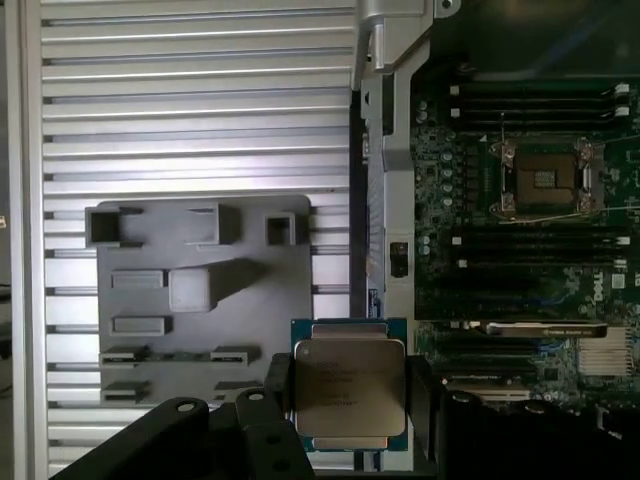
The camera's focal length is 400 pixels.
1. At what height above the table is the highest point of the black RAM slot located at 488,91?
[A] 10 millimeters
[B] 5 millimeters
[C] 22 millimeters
C
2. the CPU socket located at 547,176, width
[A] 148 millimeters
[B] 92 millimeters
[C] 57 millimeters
B
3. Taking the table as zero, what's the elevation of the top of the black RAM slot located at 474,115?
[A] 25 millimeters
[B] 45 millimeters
A
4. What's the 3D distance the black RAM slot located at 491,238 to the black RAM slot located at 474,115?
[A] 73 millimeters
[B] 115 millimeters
B
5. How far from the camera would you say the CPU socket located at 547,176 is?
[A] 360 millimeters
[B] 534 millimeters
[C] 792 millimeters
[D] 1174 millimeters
A
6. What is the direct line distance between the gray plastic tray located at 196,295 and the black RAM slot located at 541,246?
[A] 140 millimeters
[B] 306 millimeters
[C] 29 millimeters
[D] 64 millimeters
B
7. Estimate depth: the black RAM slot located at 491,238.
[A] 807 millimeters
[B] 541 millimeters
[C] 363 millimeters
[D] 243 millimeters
C
